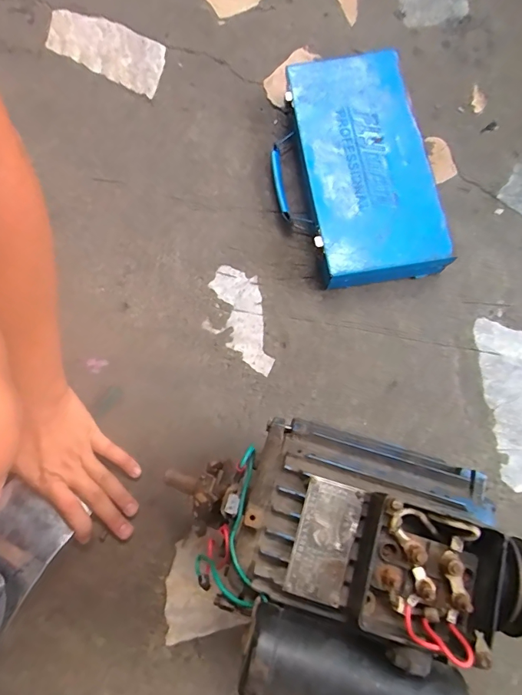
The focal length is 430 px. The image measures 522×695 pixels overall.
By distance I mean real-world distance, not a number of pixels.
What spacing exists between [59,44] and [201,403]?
1.889ft

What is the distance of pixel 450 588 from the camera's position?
283 mm

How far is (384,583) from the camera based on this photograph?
28.8 centimetres

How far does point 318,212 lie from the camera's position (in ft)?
1.693

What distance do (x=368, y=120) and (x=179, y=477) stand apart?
1.582 feet

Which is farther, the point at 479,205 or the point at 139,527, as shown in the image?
the point at 479,205

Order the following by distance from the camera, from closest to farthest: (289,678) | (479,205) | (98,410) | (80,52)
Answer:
(289,678) → (98,410) → (479,205) → (80,52)

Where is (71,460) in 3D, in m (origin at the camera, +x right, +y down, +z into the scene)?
(-0.202, 0.121, 0.456)

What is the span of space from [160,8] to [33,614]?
822 millimetres

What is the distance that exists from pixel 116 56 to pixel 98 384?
0.483 meters

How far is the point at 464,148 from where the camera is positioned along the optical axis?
605mm

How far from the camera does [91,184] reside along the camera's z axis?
576 millimetres

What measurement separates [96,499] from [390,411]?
13.51 inches

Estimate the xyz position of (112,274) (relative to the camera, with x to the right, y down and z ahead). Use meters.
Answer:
(-0.189, -0.093, 0.543)

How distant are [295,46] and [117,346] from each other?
511mm

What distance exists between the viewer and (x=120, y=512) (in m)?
0.468

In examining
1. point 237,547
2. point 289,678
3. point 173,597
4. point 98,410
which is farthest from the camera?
point 98,410

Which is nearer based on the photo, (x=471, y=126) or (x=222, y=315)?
(x=222, y=315)

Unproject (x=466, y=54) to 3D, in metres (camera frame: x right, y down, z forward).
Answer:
(0.294, -0.421, 0.613)

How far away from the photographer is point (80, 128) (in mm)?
593

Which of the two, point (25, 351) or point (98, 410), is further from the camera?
point (98, 410)

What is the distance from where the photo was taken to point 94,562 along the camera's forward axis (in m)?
0.464

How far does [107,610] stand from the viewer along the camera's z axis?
45.3cm
